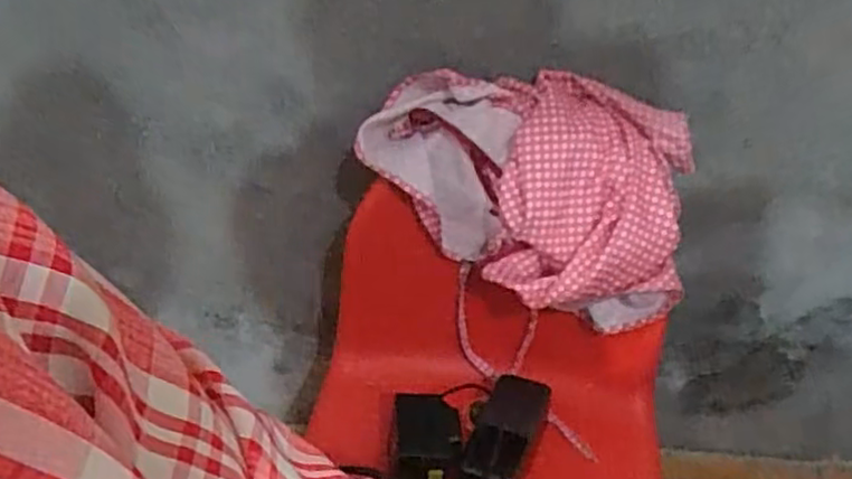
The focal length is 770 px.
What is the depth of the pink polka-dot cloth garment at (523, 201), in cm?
73.2
